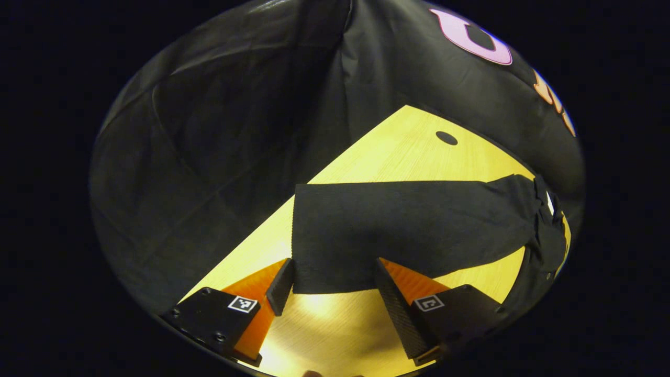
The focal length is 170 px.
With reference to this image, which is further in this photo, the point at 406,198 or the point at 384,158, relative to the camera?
the point at 384,158

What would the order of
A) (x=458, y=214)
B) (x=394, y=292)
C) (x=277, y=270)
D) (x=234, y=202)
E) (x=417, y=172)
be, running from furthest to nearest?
(x=234, y=202) → (x=417, y=172) → (x=458, y=214) → (x=277, y=270) → (x=394, y=292)

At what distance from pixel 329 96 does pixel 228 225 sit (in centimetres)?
57.9

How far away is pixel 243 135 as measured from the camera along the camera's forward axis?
0.327 m

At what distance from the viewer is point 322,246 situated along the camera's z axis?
152 millimetres

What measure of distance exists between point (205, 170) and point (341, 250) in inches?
13.19

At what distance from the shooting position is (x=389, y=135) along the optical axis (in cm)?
28.4

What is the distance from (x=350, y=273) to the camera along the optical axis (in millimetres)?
134

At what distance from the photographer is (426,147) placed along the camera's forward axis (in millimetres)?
263

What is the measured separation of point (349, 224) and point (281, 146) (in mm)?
381

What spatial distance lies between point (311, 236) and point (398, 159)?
178mm

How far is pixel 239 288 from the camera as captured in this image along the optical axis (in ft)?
0.228

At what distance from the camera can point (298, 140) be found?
497 millimetres

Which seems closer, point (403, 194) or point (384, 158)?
point (403, 194)

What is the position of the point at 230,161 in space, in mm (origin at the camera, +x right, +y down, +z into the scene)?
(-245, -78, 328)

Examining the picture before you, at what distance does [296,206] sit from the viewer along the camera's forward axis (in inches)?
7.25

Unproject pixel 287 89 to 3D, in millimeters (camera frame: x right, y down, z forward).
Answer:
(-128, -307, 356)

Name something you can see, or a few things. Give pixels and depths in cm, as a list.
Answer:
- table (398,152): 25.1 cm
